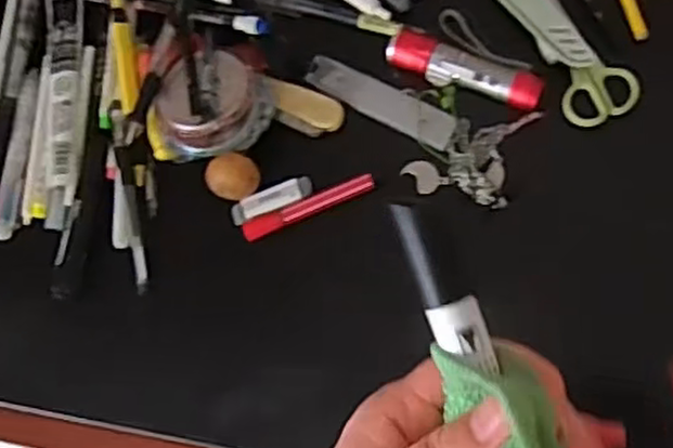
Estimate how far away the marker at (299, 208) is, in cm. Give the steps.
Opposite edges: (243, 234), (374, 181)
True size across the line of sight: about 10.4 cm
Size in pixels = sqrt((374 - 243)^2 + (234 - 181)^2) = 141 px
Focal length: about 760 px
Depth = focal length * true size / size in pixels = 760 * 10.4 / 141 = 56.1 cm
